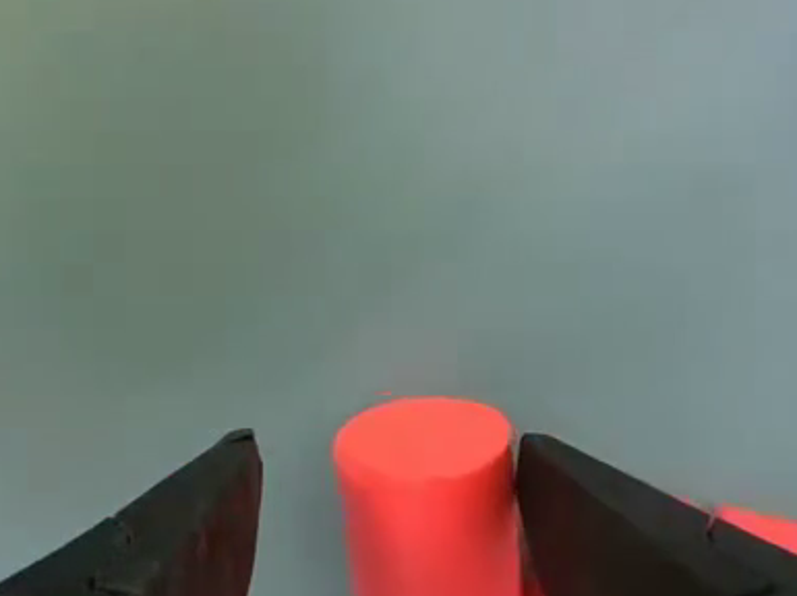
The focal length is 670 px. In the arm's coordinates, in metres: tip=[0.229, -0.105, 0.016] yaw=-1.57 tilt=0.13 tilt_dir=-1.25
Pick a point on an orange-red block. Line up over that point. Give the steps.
Orange-red block: at (427, 524)
Spot straight below the gripper: (392, 460)
Gap right in the image ≈ 0.003 m
Gap up in the image ≈ -0.003 m
Image right, in the arm's axes = (cos(yaw), sin(yaw)) = (cos(-1.57), sin(-1.57)) = (0.001, -1.000)
Image up, in the arm's axes = (-sin(yaw), cos(yaw)) = (1.000, 0.001)
Move = gap right × image right + gap up × image up = 0.003 × (0.001, -1.000) + (-0.003) × (1.000, 0.001) = (-0.003, -0.003) m
Target = tip + move = (0.229, -0.105) + (-0.003, -0.003) = (0.226, -0.108) m
Length of the move = √((-0.003)² + (-0.003)²) = 0.004 m
Lined up to begin with (within 0.02 m)? 0.004 < 0.02, so yes
